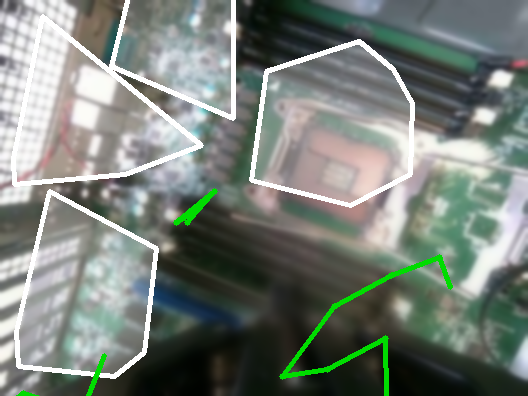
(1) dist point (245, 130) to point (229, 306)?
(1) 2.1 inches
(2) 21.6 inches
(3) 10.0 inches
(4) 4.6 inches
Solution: (4)
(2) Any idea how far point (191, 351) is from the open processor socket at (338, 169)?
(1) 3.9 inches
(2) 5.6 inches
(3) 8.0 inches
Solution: (2)
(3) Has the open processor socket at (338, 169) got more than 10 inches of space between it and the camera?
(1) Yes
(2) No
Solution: (2)
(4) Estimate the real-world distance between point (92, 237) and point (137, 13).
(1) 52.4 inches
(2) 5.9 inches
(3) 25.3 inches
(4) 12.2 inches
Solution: (2)
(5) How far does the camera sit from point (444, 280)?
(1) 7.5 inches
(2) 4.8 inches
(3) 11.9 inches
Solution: (1)
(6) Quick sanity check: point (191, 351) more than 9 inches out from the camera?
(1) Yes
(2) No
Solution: (2)
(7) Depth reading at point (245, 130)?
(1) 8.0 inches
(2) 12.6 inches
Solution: (1)
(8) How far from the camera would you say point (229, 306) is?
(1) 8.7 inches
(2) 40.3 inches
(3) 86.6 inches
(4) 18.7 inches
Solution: (1)
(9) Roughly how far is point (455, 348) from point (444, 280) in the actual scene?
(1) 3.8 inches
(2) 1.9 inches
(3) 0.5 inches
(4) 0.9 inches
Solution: (2)
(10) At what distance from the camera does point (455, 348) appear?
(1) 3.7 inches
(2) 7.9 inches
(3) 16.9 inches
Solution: (2)
